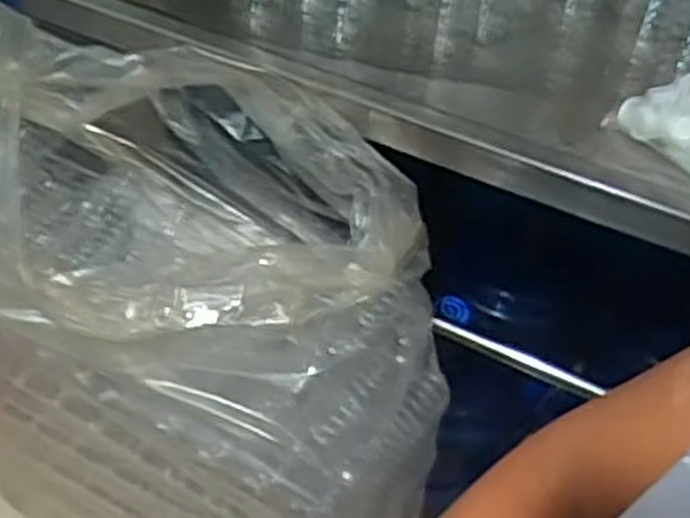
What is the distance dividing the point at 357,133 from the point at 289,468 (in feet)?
1.123

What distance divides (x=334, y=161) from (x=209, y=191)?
0.251 meters

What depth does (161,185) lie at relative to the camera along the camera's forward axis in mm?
1080

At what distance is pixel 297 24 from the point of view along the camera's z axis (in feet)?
3.138

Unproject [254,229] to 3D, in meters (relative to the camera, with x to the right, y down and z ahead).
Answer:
(-0.115, -0.037, 1.100)

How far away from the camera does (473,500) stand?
0.425m

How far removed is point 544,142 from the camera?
0.860 m

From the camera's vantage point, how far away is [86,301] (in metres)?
0.857

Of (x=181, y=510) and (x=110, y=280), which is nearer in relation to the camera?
(x=110, y=280)

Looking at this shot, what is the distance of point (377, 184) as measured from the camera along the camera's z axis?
2.906 ft

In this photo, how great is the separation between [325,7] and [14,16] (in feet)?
1.121

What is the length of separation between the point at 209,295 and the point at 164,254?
0.282 m

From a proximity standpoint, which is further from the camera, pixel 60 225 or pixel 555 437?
pixel 60 225

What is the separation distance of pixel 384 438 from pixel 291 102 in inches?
14.48

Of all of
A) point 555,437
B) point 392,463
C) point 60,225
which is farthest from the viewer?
point 60,225

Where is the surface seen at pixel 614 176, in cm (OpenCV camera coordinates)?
(25.2, -7.7, 83.1)

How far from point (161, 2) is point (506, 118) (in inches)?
15.83

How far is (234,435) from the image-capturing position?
853 millimetres

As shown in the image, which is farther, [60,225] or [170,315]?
[60,225]

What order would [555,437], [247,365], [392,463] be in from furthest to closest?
[392,463] > [247,365] > [555,437]

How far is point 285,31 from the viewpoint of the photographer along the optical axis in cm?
95.0

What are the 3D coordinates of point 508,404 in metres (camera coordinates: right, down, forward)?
(0.240, 0.216, 1.302)

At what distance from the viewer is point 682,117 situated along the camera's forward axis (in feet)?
2.732
